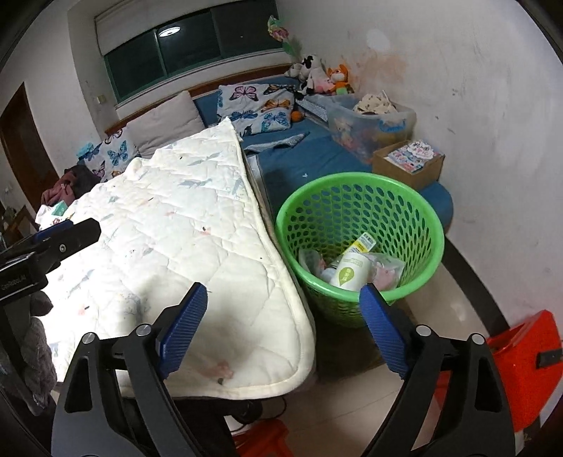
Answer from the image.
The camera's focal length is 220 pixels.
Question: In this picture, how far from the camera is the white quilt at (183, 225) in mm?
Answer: 325 mm

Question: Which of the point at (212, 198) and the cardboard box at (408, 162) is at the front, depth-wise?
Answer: The point at (212, 198)

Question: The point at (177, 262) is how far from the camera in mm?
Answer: 271 mm

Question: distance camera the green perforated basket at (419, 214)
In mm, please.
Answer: 333 mm

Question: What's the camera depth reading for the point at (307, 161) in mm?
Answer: 998 mm

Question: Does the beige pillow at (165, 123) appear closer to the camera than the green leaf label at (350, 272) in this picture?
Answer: No

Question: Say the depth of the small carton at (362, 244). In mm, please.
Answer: 424 mm

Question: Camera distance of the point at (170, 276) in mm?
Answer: 255 mm

